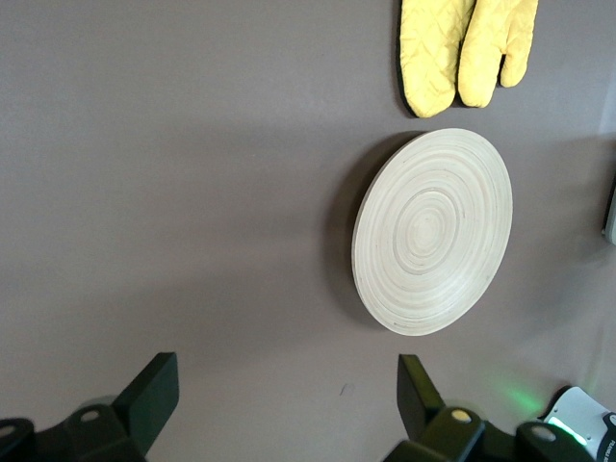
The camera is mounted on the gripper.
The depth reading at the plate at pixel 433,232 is 55.6 centimetres.
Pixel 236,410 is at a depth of 48.8 centimetres.
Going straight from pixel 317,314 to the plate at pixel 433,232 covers 21.2 centimetres.
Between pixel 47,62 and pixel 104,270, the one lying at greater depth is pixel 104,270.
